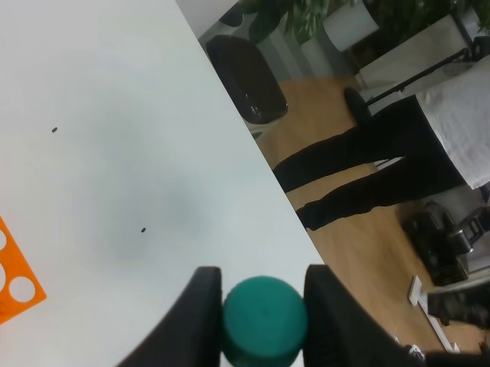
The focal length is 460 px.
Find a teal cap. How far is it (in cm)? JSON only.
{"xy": [265, 320], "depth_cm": 10.4}
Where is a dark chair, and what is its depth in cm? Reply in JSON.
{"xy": [245, 77], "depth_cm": 118.2}
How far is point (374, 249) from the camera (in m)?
2.625
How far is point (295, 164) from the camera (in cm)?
158.3
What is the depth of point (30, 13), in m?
0.492
